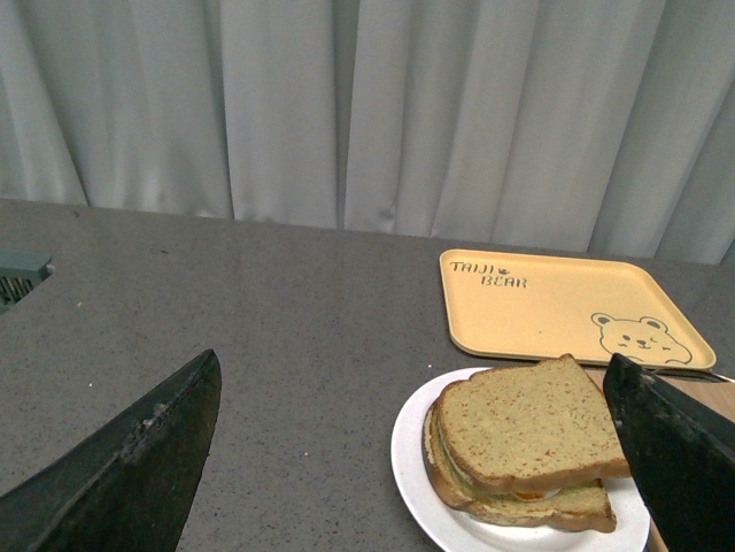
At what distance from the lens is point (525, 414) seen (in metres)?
0.361

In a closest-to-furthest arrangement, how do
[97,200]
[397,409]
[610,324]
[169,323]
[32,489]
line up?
[32,489] < [397,409] < [169,323] < [610,324] < [97,200]

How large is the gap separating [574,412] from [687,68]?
521mm

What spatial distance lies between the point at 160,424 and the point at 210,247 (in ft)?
2.149

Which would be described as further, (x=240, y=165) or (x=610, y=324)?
(x=240, y=165)

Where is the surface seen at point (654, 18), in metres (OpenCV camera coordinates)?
(0.356, -0.327, 0.564)

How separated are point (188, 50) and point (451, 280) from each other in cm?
48.4

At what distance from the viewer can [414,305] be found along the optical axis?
597 mm

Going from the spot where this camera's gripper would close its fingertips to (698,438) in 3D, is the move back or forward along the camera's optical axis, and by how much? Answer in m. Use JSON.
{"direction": "back", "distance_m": 0.028}

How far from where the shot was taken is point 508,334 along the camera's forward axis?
55.4 centimetres

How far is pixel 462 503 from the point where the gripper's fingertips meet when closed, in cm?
28.9

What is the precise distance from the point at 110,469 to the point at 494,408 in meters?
0.342

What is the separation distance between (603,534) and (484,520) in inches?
3.32

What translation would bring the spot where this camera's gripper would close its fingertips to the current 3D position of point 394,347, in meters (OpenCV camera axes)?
(0.021, 0.056, 0.423)

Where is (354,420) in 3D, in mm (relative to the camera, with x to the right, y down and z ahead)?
(-12, 130, 433)

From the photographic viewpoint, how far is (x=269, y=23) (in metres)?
0.596

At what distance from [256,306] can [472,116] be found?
0.388 metres

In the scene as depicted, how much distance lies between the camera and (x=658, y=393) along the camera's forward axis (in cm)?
8.3

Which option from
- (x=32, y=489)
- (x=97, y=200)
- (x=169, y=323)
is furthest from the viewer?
(x=97, y=200)

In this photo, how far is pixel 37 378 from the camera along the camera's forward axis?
45.5cm

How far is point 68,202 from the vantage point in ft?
2.576

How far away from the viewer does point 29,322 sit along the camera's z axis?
1.728 feet

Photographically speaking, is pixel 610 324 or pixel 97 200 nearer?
pixel 610 324

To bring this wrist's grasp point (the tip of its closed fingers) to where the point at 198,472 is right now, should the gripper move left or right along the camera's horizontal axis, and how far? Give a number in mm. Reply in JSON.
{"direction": "left", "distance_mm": 43}

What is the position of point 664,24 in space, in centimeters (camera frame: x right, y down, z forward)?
(38.3, -33.2, 58.5)

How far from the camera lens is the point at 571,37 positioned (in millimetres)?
579

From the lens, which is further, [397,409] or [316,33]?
[316,33]
